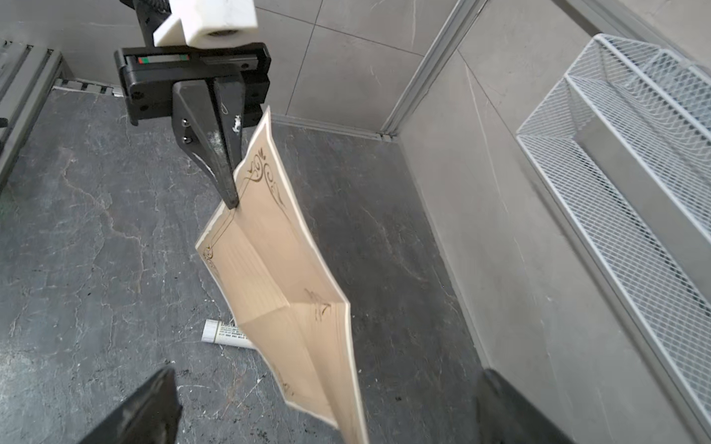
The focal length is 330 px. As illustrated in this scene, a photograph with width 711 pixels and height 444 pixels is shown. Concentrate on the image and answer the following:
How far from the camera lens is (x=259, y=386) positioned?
0.430 meters

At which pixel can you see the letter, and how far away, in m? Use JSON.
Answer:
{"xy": [280, 265], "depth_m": 0.194}

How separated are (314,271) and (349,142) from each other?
63.0cm

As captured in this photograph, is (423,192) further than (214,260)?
Yes

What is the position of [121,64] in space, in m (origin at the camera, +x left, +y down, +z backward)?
(0.150, -0.095, -0.195)

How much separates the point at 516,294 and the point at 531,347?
74 millimetres

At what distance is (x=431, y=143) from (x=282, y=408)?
22.85 inches

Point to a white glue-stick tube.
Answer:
(228, 333)

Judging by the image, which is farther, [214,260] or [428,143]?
[428,143]

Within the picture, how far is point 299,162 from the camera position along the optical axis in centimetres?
65.8

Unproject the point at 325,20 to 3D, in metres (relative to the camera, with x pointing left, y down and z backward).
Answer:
(0.061, -0.373, -0.624)

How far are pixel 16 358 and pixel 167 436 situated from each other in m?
0.412

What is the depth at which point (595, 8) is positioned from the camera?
45.3 cm

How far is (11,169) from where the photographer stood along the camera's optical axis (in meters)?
0.434

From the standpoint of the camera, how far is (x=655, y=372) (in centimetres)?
42.5

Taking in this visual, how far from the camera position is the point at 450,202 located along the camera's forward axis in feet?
2.332

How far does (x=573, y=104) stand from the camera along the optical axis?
42.8 cm

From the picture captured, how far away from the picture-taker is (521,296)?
57.0 centimetres

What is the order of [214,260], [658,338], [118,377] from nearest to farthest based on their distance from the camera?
[214,260] < [658,338] < [118,377]
